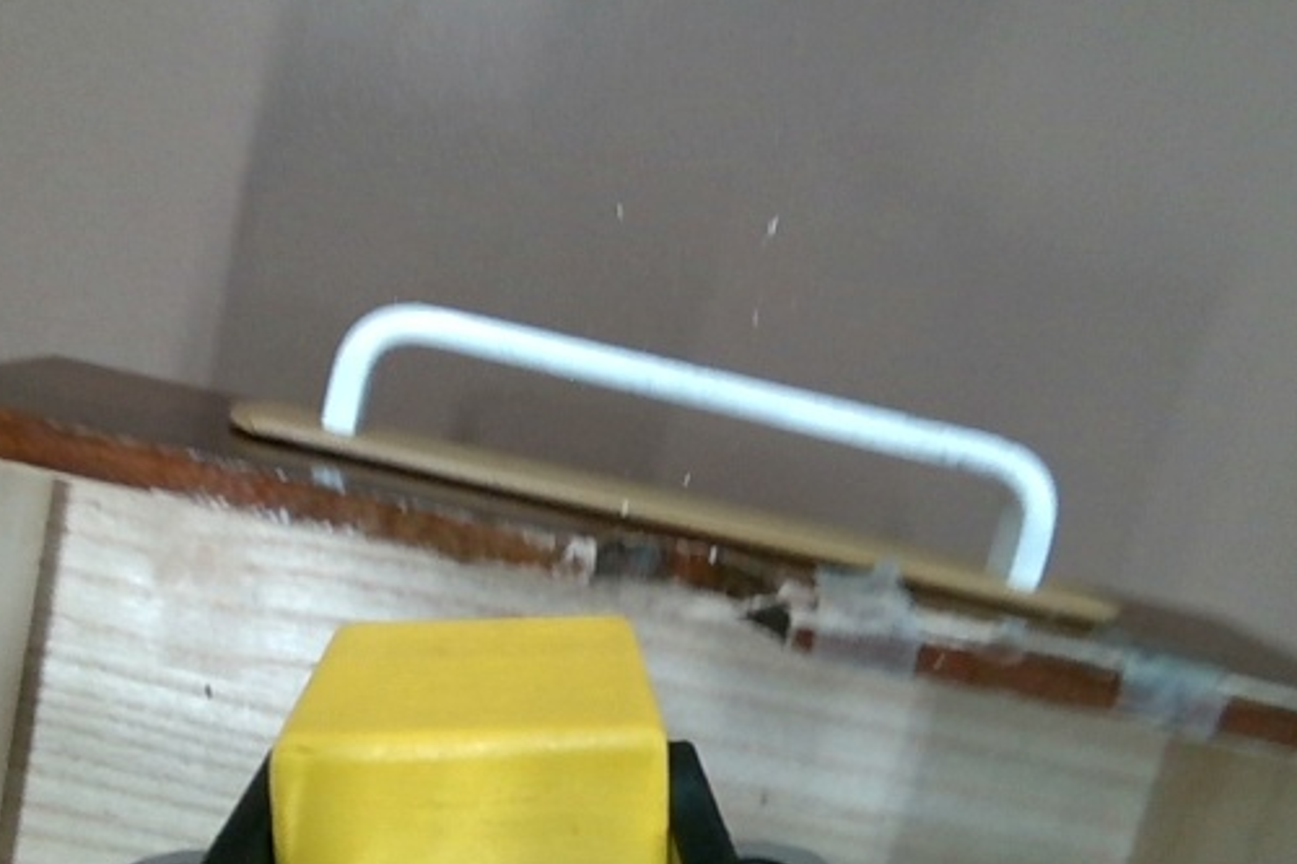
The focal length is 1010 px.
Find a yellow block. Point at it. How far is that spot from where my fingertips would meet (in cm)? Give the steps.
Where the fingertips would meet: at (482, 790), depth ≈ 16.4 cm
Yellow block: at (470, 771), depth ≈ 13.3 cm
Forward = object depth − fingertip depth = 13.3 − 16.4 = -3.1 cm
Right of the fingertips ≈ 0.1 cm
Down from the fingertips ≈ -1.4 cm
Straight-line distance = √(forward² + right² + down²) = √((-3.1)² + 0.1² + (-1.4)²) = 3.4 cm
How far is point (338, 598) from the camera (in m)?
0.255
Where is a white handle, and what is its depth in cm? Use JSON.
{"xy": [395, 328], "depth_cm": 21.6}
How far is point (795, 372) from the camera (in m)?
0.371
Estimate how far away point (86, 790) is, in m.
0.261
